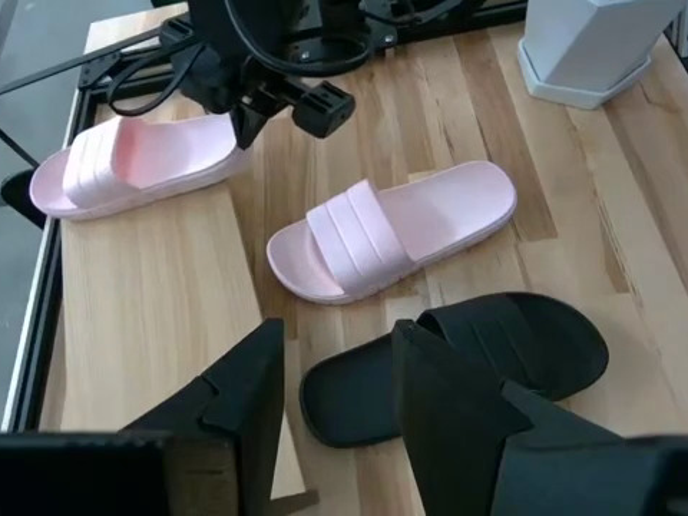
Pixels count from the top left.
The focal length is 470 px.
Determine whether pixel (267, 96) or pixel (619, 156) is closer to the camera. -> Pixel (267, 96).
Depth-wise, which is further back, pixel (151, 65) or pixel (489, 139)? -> Pixel (151, 65).
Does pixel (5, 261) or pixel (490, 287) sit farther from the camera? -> Pixel (5, 261).
